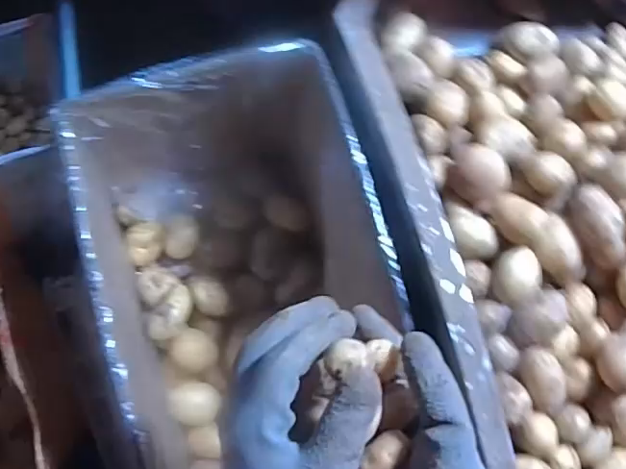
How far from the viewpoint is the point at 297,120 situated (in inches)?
23.55

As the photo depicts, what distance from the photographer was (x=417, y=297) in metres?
0.463

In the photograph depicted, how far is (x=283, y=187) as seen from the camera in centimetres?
69.3

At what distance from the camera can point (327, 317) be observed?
1.092 feet

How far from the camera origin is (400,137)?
1.569ft

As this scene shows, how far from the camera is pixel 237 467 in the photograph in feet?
0.996

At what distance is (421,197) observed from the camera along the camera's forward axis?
0.466 meters

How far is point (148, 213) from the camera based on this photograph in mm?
668

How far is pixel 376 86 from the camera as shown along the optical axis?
19.27 inches
